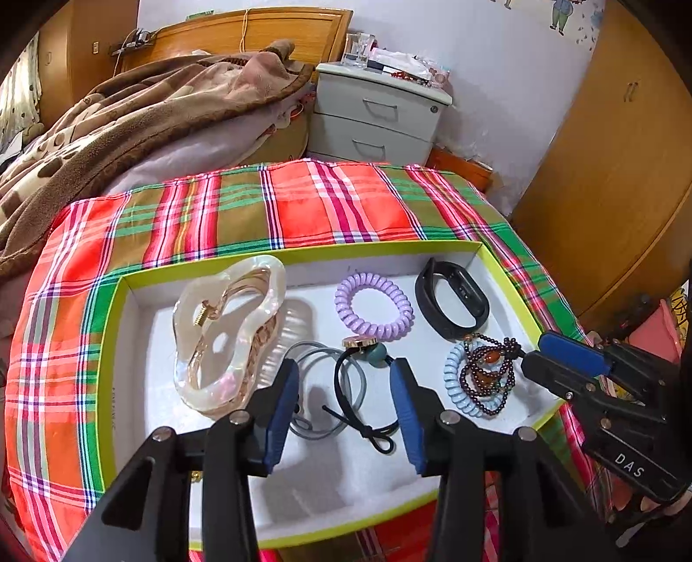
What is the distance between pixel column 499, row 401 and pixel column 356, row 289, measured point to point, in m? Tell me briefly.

Close to 0.128 meters.

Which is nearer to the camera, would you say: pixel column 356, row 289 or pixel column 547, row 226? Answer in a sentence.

Pixel column 356, row 289 is the nearer one.

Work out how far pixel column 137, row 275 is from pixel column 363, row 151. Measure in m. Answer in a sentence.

It's about 0.791 meters.

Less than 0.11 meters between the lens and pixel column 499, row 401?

No

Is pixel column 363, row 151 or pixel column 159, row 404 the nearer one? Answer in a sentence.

Pixel column 159, row 404 is in front.

